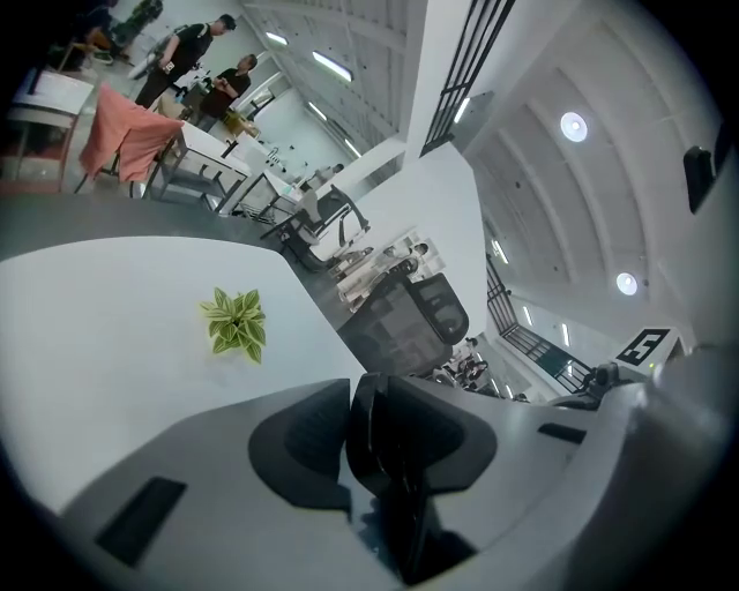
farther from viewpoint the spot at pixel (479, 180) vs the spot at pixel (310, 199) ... The spot at pixel (479, 180)
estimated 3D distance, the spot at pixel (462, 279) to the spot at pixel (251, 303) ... 3.9 metres
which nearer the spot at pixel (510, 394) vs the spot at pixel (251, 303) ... The spot at pixel (251, 303)
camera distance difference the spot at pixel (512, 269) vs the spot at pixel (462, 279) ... 3.2 metres
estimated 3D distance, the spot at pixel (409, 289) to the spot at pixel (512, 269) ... 8.8 metres
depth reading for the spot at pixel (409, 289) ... 0.7 metres
